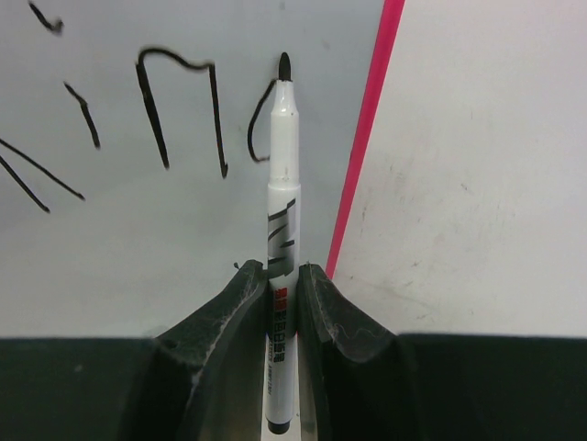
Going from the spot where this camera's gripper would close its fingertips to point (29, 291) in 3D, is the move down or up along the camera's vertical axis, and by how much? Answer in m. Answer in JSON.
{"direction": "down", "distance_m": 0.029}

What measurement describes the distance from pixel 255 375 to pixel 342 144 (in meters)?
0.238

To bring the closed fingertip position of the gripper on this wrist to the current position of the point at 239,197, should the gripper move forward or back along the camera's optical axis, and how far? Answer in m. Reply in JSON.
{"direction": "forward", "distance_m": 0.137}

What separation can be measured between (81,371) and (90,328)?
0.266 metres

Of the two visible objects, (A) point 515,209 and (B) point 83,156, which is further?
(A) point 515,209

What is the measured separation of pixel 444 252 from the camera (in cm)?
30.8

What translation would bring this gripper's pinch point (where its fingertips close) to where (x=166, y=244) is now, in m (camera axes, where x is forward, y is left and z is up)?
(0.125, 0.083, 0.001)

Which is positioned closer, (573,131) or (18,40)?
(18,40)

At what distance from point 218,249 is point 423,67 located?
220 mm

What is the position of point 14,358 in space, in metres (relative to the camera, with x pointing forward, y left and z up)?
(0.031, 0.022, -0.011)

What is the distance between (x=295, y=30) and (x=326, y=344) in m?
0.295

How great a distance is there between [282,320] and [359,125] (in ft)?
0.705

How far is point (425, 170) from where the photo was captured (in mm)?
314

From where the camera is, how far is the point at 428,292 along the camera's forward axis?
0.301 m

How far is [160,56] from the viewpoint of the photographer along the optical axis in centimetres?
29.1

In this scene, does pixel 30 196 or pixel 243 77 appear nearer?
pixel 30 196

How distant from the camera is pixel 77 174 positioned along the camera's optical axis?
271mm

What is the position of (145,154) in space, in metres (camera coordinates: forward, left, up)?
(0.280, 0.105, 0.046)

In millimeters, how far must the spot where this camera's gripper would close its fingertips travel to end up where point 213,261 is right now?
138

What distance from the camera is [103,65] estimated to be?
0.931ft

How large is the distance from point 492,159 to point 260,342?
11.37 inches

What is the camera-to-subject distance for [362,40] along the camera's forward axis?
12.56 inches

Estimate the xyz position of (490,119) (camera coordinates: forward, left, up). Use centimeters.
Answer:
(32.9, -16.3, 8.3)

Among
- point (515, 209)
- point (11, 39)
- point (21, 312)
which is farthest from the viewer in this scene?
point (515, 209)

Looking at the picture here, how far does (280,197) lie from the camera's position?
119 millimetres

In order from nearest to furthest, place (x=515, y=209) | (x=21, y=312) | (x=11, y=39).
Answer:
(x=21, y=312)
(x=11, y=39)
(x=515, y=209)

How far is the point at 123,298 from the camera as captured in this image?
266 millimetres
